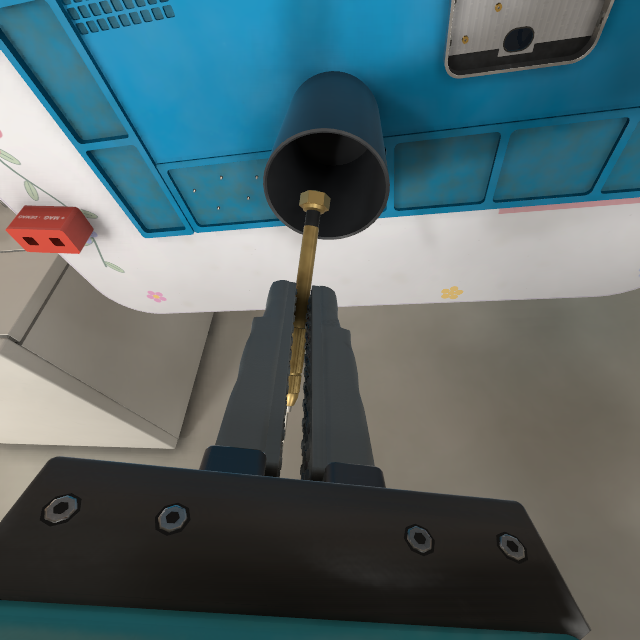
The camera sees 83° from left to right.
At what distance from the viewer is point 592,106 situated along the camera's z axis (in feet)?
0.725

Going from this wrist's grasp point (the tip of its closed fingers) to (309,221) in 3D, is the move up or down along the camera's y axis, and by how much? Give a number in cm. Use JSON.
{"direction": "up", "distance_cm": 3.6}

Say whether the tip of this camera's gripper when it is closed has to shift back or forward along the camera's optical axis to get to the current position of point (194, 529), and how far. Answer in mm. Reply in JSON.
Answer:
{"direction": "back", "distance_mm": 117}

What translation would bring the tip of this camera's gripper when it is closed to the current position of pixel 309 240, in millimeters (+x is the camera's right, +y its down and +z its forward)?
(4, -27, -2)

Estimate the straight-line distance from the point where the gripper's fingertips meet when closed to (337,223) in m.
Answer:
0.081

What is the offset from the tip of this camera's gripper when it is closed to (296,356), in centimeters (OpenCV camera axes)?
(-0.2, 2.6, -0.4)

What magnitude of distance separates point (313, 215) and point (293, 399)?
0.277ft

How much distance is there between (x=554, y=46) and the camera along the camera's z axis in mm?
196

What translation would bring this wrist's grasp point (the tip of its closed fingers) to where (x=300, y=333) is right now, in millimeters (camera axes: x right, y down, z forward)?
(0, 15, -4)

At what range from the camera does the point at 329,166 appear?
0.850ft

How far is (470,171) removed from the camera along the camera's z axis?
0.264m

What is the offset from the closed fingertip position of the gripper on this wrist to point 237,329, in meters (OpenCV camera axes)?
(-0.202, 0.034, 0.754)

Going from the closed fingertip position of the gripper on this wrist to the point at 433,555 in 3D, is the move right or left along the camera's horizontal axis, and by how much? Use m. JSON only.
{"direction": "right", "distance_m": 0.025}

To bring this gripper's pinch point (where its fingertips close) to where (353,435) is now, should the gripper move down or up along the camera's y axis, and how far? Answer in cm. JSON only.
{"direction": "down", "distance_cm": 3.7}

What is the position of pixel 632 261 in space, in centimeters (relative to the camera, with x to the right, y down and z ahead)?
(28.4, -5.3, 32.9)

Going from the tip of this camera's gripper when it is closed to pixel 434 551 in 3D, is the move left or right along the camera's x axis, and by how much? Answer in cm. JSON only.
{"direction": "right", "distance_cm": 2.6}

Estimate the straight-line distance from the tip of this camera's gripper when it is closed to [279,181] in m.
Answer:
0.090

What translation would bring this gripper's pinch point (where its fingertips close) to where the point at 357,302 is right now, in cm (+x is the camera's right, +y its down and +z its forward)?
(5.1, -1.0, 24.2)
